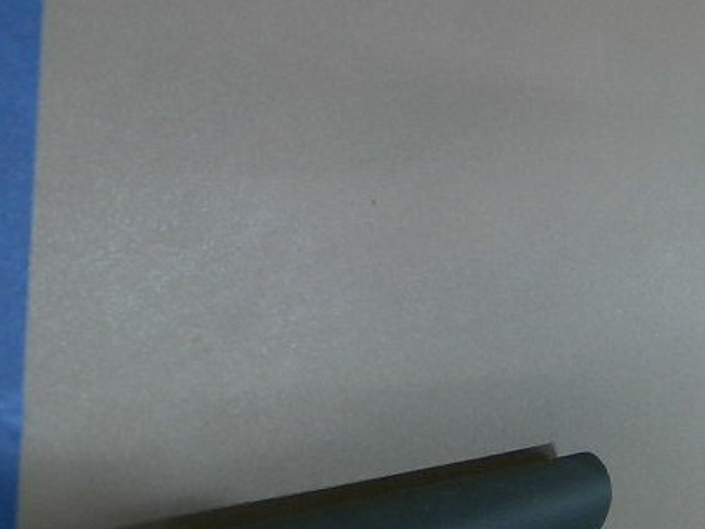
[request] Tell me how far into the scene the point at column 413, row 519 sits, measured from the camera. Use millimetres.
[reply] About 226 millimetres
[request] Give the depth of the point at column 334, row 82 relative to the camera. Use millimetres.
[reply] About 214 millimetres
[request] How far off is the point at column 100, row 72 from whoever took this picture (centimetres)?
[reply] About 16.9 centimetres
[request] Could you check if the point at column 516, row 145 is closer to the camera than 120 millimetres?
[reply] No
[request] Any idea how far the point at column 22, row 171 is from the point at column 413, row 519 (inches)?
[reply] About 5.8 inches
